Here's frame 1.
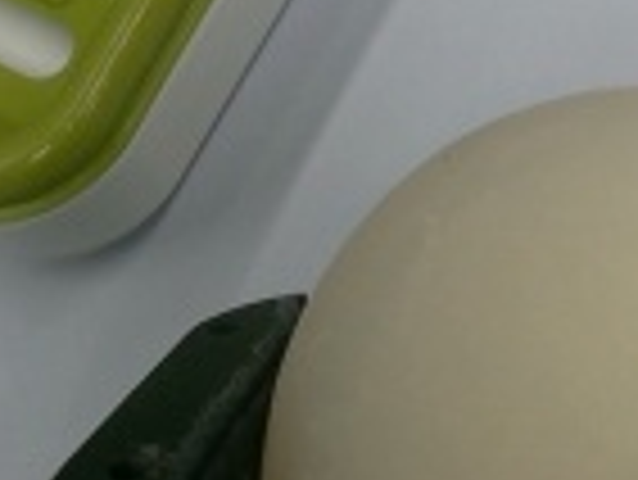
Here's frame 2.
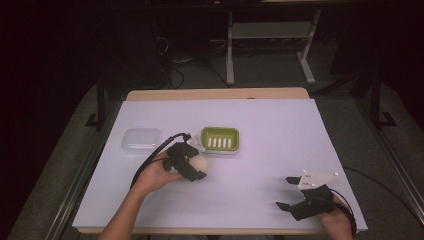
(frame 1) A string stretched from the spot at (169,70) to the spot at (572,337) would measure 9.0 centimeters.
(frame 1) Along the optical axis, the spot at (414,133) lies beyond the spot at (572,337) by 9.5 centimeters.
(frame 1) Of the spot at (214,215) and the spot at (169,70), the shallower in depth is the spot at (169,70).
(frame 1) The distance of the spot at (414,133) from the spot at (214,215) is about 3.5 centimeters.
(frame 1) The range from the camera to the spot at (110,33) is 14.1 centimeters.
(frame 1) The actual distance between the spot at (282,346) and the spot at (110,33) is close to 6.7 centimeters.
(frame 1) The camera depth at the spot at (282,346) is 8.9 centimeters.
